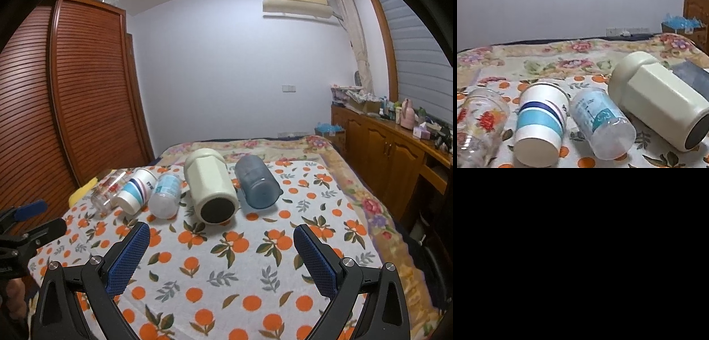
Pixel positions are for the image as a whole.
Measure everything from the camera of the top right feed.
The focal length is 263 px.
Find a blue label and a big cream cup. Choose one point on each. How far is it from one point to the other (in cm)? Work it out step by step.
Blue label: pixel (601, 119), depth ~ 28.8 cm
Big cream cup: pixel (661, 105), depth ~ 30.4 cm
Difference in the image plane ~ 7.3 cm
Depth difference = 30.4 - 28.8 = 1.6 cm
Distance = sqrt(difference in the image plane**2 + depth difference**2) = sqrt(7.3**2 + 1.6**2) = 7.5 cm
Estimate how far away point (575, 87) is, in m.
0.458
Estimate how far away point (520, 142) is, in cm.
26.5
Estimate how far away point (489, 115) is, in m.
0.292
